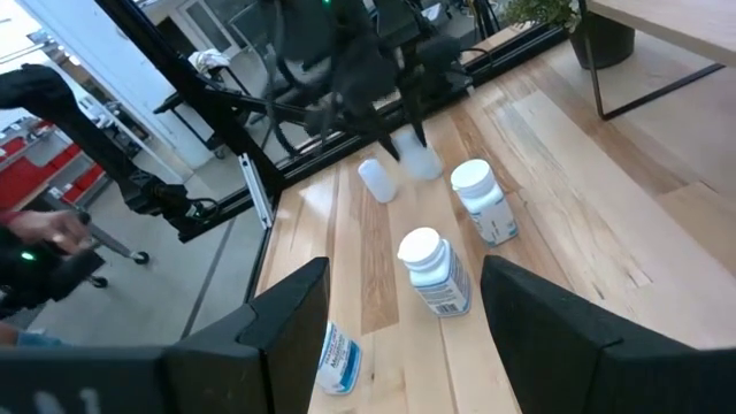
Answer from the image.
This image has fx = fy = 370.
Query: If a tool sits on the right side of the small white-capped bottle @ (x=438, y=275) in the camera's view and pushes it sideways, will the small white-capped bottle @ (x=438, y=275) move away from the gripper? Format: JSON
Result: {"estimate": "no"}
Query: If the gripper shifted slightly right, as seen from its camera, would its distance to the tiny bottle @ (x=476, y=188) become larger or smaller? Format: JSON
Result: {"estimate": "smaller"}
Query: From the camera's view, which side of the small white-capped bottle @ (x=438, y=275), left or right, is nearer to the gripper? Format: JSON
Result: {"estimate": "left"}
